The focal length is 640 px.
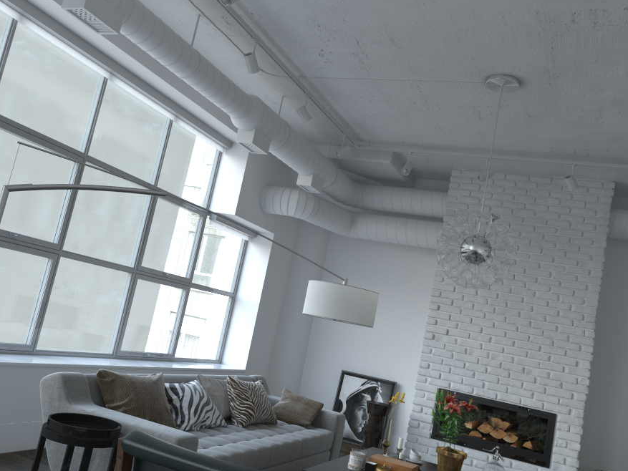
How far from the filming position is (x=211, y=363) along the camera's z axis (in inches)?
275

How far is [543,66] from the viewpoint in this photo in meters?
4.29

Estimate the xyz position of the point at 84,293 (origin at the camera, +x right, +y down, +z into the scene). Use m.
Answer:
(-8.12, 2.07, 22.69)

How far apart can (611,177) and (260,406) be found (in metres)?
4.13

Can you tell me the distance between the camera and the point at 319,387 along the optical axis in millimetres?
7705

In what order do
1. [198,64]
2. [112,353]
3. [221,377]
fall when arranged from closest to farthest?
[198,64] → [221,377] → [112,353]

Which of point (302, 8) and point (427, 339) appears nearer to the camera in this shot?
point (302, 8)

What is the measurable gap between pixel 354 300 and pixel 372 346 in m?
4.10

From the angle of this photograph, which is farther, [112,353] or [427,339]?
[427,339]

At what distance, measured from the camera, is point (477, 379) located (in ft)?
21.3

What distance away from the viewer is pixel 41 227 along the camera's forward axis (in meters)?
20.6

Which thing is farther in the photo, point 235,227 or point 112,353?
point 235,227

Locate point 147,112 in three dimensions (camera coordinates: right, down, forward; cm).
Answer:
(-640, -474, 2455)

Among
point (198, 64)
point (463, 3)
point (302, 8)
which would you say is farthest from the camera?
point (198, 64)

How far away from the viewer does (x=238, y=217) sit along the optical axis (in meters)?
6.63

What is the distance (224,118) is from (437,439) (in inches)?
152

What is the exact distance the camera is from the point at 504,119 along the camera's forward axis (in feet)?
17.5

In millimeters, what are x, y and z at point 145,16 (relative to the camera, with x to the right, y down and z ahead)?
(-1038, -1354, 3918)

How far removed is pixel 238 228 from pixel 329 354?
6.43ft

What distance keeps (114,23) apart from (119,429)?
2.28 metres

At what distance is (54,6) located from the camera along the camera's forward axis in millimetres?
4236

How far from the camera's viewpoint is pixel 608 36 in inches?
147

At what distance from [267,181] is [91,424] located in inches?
163
